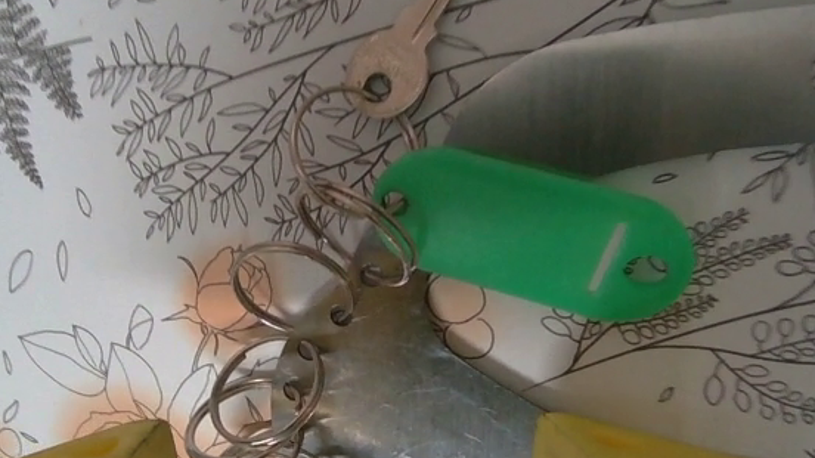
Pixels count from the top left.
(1) Would the green-tagged key at x=535, y=231 appear on the right or left if this photo were shown unmirrored?
Solution: right
(2) Which side of centre would the green-tagged key at x=535, y=231 appear on in a copy of this photo wrongly mirrored left-to-right twice, right or left?
Solution: right
